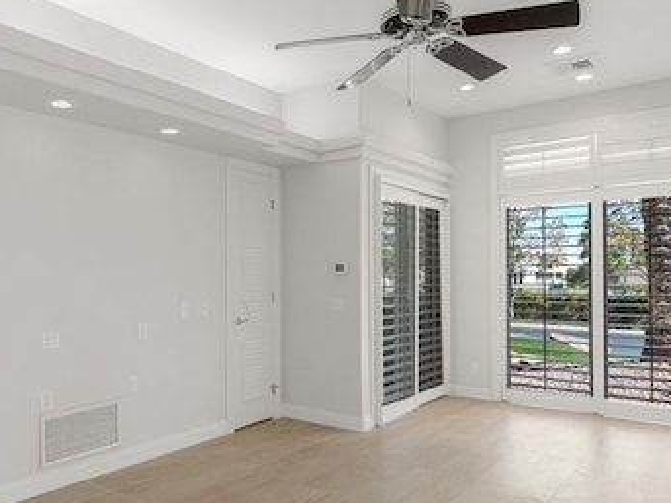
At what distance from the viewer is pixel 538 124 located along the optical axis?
6.53 meters

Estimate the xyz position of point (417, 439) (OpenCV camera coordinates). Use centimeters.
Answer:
(65, 158, 507)

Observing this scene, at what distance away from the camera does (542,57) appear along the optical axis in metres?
5.12

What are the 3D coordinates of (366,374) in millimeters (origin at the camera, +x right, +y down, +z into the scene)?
(248, 1114, 5392)

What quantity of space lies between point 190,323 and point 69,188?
1532mm

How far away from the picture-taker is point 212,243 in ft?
16.3

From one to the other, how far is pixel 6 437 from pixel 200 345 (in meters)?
1.79

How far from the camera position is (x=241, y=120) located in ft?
14.5

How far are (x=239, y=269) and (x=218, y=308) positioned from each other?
17.8 inches

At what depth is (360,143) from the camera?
5324 millimetres

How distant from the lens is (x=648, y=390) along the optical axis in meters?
5.98

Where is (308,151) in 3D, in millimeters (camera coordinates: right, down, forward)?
(-278, -894, 5372)

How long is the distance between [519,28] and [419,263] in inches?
133

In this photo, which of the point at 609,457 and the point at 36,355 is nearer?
the point at 36,355

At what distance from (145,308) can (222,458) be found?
50.6 inches

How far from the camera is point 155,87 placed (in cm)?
364

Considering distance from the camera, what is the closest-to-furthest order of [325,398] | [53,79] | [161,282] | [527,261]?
[53,79]
[161,282]
[325,398]
[527,261]

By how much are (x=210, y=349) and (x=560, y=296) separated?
3.60m

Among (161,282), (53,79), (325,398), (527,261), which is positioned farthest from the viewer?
(527,261)

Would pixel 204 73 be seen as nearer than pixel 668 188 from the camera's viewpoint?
Yes

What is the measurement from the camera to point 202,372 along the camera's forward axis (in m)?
4.82

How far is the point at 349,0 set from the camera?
3.87 metres

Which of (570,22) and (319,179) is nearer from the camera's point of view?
(570,22)
